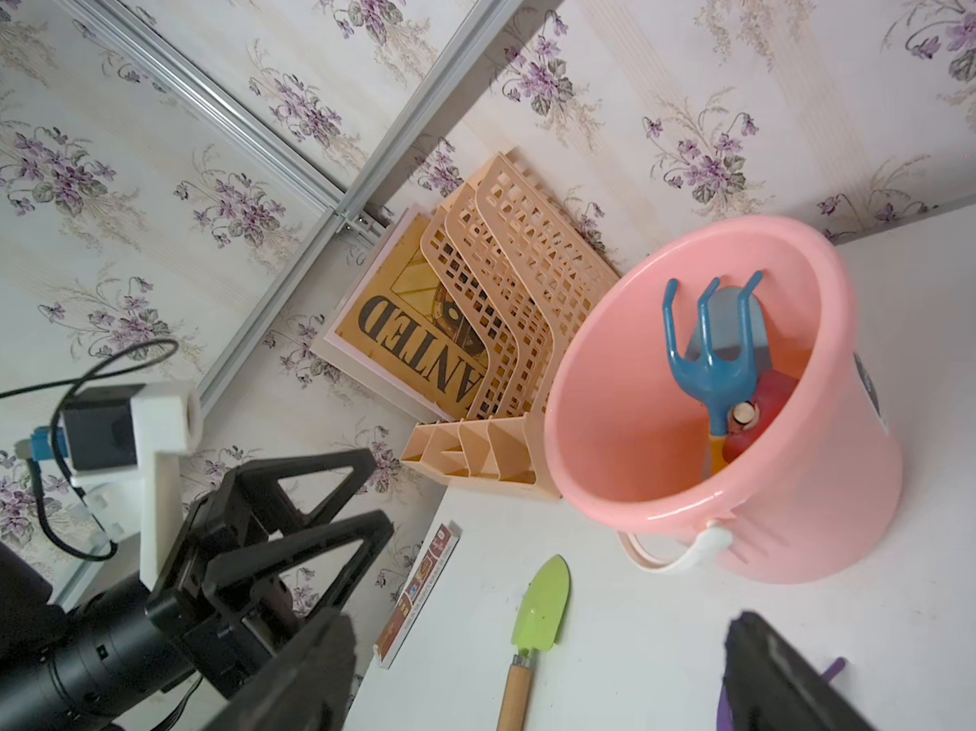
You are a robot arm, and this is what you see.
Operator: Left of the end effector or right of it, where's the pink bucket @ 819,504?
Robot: Right
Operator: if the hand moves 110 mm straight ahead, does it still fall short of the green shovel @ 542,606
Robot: Yep
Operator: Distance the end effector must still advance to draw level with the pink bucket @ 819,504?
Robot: 148 mm
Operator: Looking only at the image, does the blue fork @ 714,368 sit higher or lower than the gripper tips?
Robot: Higher
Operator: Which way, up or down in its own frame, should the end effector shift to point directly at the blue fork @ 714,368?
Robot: Down
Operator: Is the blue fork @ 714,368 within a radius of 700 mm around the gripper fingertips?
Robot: Yep
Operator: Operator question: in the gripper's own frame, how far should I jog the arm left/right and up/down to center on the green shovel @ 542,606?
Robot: 12 mm to the right / 347 mm down
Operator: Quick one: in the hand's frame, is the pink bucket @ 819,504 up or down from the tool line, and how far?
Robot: 99 mm down
